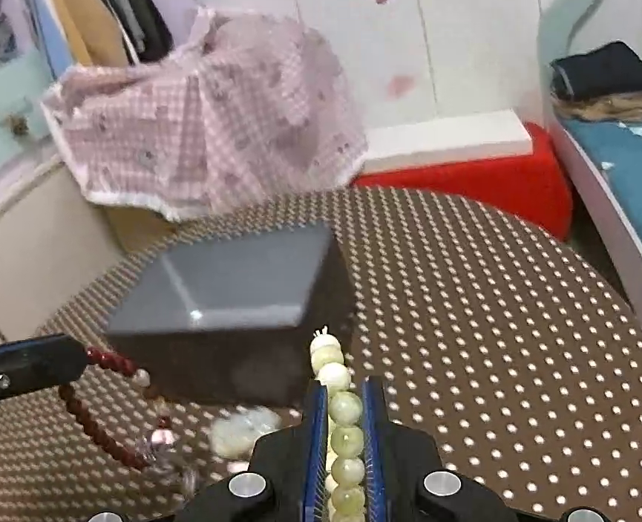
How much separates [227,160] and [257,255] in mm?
662

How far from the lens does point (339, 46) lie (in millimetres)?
1472

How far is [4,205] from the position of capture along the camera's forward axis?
2.809 ft

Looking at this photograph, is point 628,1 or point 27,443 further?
point 628,1

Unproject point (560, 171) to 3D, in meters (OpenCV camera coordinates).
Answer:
(0.726, -0.283, 1.248)

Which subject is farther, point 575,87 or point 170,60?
point 170,60

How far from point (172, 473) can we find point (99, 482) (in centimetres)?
6.0

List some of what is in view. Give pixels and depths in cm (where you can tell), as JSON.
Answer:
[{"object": "pale green bead bracelet", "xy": [346, 440]}, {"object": "red bracelet", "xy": [105, 418]}, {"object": "tin", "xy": [231, 299], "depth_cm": 26.0}]

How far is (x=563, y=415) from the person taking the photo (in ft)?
0.686

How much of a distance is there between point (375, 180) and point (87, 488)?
1218 millimetres

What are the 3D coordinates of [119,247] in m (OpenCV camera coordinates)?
(-0.563, -0.043, 1.202)

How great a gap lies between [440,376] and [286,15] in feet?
4.928

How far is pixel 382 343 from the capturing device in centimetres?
29.5

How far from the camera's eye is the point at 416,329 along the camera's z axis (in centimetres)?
29.6

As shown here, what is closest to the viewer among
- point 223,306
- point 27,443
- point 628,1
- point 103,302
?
point 223,306

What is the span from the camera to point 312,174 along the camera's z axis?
1.275 metres

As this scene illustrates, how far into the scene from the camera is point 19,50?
3.326ft

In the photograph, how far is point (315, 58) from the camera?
1302mm
